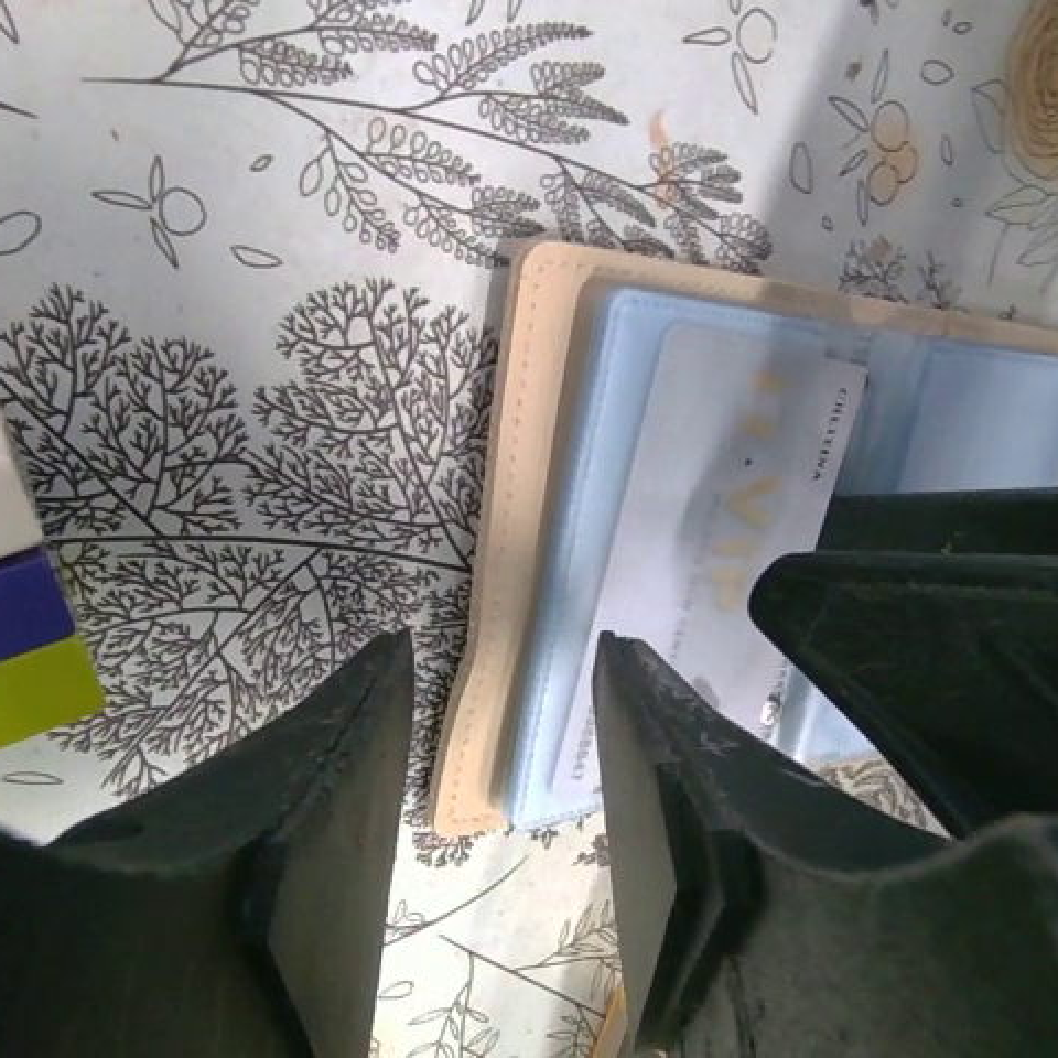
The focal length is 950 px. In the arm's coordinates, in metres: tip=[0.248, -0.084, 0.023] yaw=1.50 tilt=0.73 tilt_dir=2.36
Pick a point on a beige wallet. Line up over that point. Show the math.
Beige wallet: pixel (554, 265)
Where the gripper would land: (467, 625)
Offset right in the picture ≈ 0.014 m
Offset up in the picture ≈ 0.059 m
Picture right, in the arm's axes = (cos(yaw), sin(yaw)) = (cos(1.50), sin(1.50)) = (0.071, 0.997)
Picture up, in the arm's axes = (-sin(yaw), cos(yaw)) = (-0.997, 0.071)
Move = offset right · picture right + offset up · picture up = 0.014 · (0.071, 0.997) + 0.059 · (-0.997, 0.071) = (-0.058, 0.018) m
Goal = tip + move = (0.248, -0.084) + (-0.058, 0.018) = (0.190, -0.066) m
Length of the move = √((-0.058)² + 0.018²) = 0.061 m
Lined up before moving (within 0.02 m)? 0.061 ≥ 0.02, so no
